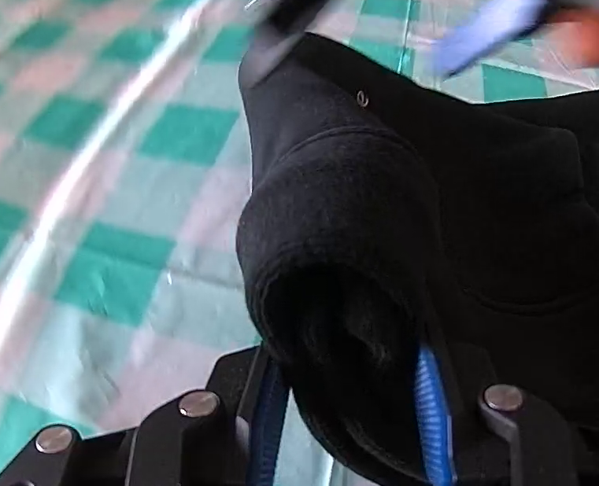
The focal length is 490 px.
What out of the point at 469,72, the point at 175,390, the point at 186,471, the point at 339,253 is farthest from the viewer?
the point at 469,72

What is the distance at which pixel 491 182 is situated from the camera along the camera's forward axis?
0.244 meters

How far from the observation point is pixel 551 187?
0.775 ft

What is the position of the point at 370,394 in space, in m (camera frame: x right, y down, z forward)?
(0.016, 0.036, 0.111)

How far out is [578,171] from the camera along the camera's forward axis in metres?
0.237

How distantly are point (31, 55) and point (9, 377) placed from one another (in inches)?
13.29

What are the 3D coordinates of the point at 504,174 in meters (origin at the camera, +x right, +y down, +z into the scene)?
(0.110, -0.035, 0.243)

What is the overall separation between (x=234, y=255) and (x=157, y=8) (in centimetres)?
35.8

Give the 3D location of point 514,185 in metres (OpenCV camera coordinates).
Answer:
(0.114, -0.030, 0.241)

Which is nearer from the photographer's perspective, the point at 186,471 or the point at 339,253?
the point at 186,471

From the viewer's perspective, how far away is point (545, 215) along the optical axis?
0.757ft

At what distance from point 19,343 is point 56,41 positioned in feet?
1.107

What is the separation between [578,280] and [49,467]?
229 mm

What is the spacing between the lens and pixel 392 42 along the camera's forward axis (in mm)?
399

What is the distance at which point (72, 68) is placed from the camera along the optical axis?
0.394 metres

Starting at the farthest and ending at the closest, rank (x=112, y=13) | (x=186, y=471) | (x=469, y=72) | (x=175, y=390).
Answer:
(x=112, y=13) > (x=469, y=72) > (x=175, y=390) > (x=186, y=471)

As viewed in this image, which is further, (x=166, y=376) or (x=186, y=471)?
(x=166, y=376)

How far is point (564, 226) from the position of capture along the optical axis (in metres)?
0.224

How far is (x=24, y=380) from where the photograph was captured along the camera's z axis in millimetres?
216

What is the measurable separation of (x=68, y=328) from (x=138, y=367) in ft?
0.154

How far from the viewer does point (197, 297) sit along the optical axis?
247 mm

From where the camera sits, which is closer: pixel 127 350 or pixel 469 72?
pixel 127 350
